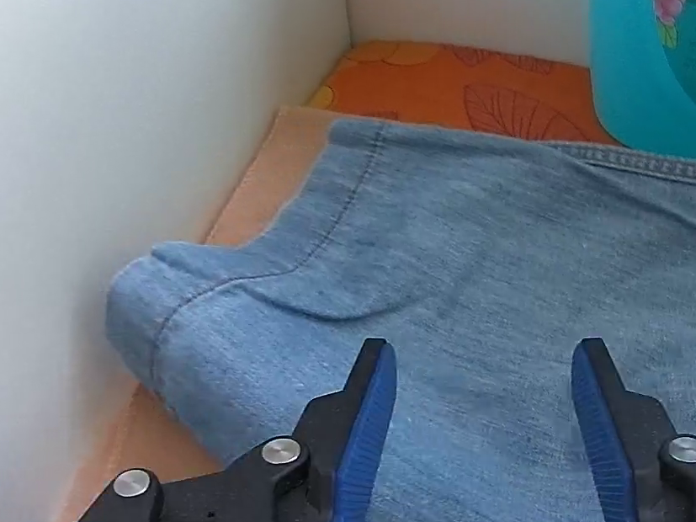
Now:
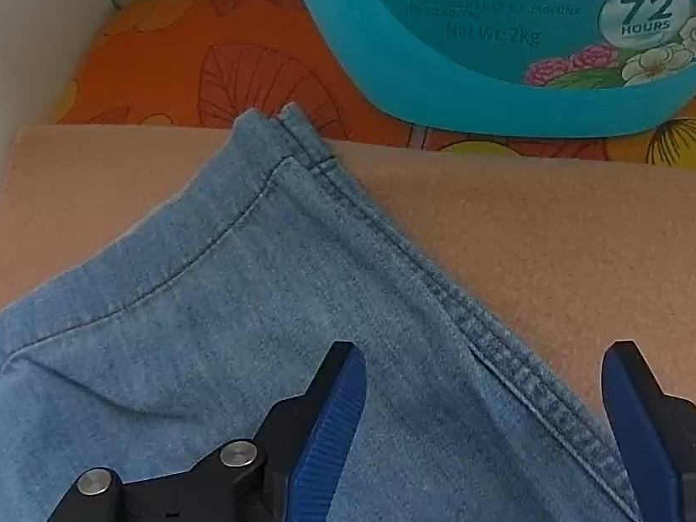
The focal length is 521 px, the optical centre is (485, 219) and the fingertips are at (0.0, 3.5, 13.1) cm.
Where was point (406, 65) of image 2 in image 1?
[664, 104]
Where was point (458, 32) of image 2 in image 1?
out of view
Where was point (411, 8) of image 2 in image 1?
[684, 65]
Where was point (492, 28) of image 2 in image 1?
out of view
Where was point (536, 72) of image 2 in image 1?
out of view
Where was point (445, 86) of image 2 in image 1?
[683, 121]
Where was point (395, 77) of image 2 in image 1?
[651, 113]
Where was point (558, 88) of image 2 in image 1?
out of view
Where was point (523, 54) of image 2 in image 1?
out of view
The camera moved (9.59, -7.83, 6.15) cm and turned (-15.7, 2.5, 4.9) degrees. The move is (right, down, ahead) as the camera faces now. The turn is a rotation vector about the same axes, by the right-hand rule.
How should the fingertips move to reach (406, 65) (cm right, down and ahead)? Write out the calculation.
In image 1: (664, 104)
Lens distortion: too large to triangulate
Depth by eye: about 15.8 cm
Right of the camera: about -2.5 cm
Down from the camera: about -4.9 cm
From the fingertips = (right, down, depth) - fingertips = (-2.5, -4.9, 15.8) - (0.0, 3.5, 13.1) = (-2.5, -8.4, 2.7) cm
Between the fingers? no
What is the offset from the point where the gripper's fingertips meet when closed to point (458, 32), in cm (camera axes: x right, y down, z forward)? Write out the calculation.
In image 1: out of view, so can't triangulate
Depth by eye: about 14.2 cm
Right of the camera: about -0.8 cm
Down from the camera: about -5.3 cm
From the fingertips = (right, down, depth) - fingertips = (-0.8, -5.3, 14.2) - (0.0, 3.5, 13.1) = (-0.8, -8.8, 1.1) cm
Between the fingers? no
